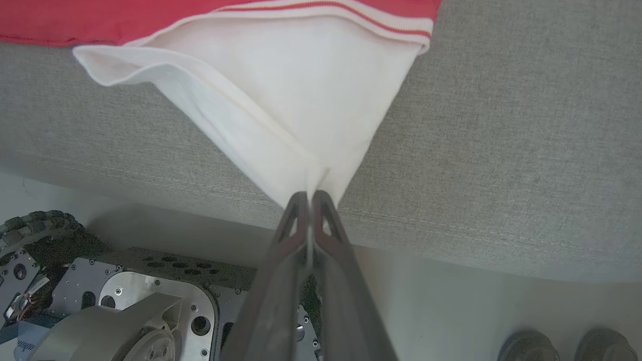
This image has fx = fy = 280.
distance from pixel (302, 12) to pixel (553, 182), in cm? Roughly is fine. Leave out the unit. 17
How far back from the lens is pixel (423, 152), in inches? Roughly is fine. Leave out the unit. 7
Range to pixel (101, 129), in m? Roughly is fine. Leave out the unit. 0.19
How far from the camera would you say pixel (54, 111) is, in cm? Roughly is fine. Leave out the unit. 19
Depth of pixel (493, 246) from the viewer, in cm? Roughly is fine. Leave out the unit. 18
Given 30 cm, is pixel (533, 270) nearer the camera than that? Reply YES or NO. YES.
